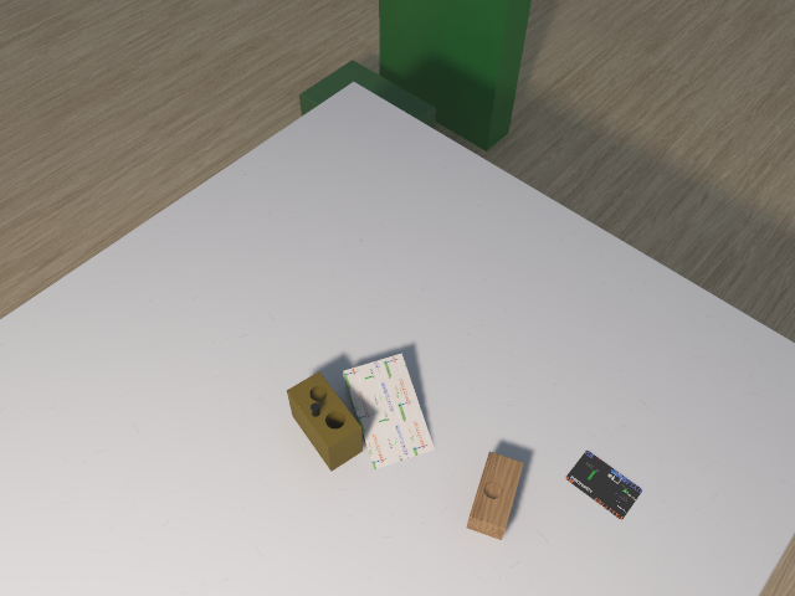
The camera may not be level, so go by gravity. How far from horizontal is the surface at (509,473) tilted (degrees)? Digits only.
0

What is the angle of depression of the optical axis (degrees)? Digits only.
54

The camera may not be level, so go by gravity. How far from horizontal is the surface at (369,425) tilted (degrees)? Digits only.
19

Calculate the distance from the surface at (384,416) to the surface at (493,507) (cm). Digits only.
19.0

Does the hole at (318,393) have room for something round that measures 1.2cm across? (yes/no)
Yes

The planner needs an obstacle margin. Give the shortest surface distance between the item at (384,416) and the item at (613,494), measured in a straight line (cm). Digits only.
17.5

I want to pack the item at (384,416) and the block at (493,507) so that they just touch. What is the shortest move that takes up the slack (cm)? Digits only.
7.0

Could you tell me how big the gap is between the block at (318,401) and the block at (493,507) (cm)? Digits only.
16.0

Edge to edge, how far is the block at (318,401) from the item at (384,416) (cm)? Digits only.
0.6

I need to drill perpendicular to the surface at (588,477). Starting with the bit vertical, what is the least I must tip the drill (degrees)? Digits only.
0

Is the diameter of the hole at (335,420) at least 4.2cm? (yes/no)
No

